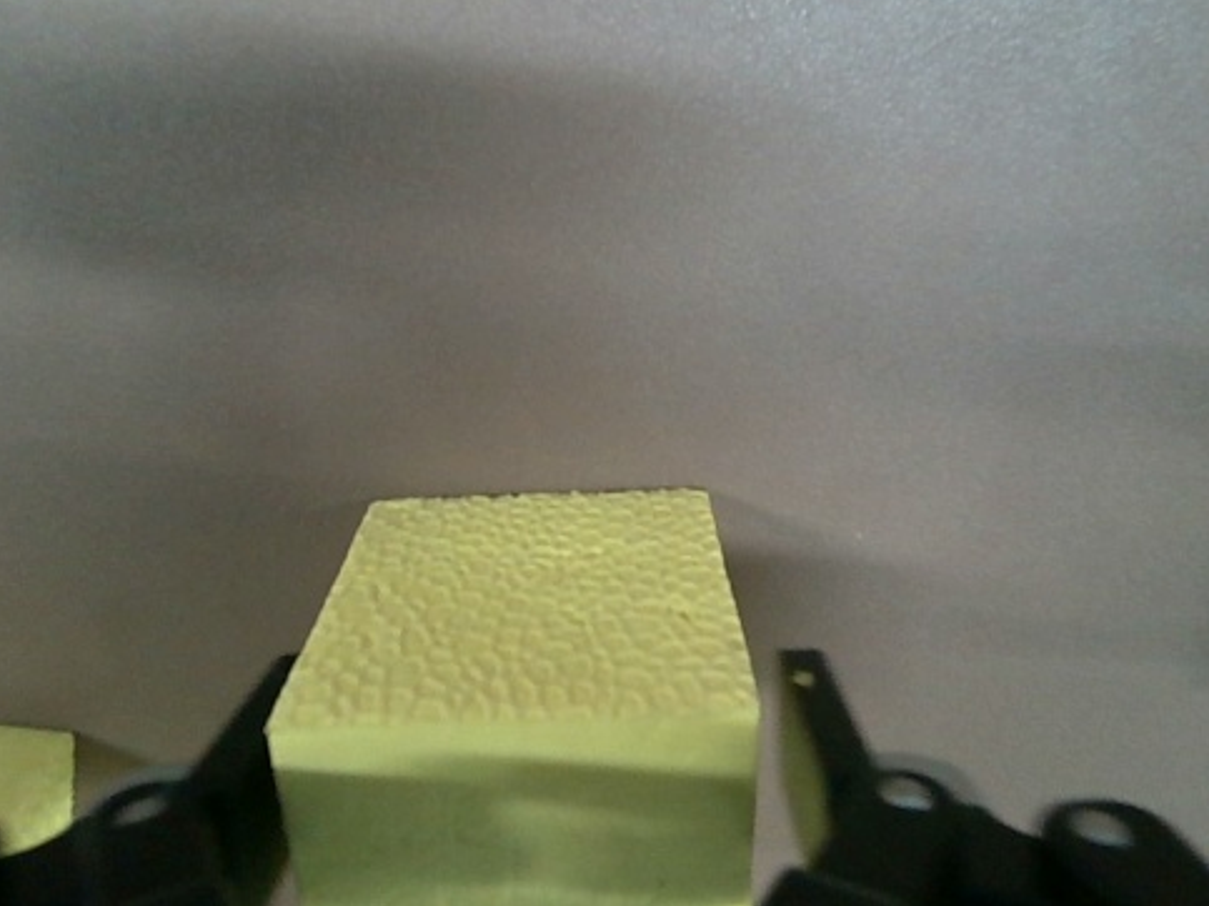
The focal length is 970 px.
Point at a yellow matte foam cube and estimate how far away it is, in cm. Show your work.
Location: (514, 724)
Endpoints: (276, 708), (757, 708)
Span in the image = 757 − 276 = 481 px
Physical span ≈ 5.7 cm
Depth = focal length × physical span / span in the image = 970 × 5.7 / 481 = 11.5 cm
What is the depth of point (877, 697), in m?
0.177
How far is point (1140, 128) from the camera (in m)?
0.148
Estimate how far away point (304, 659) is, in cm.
12.3
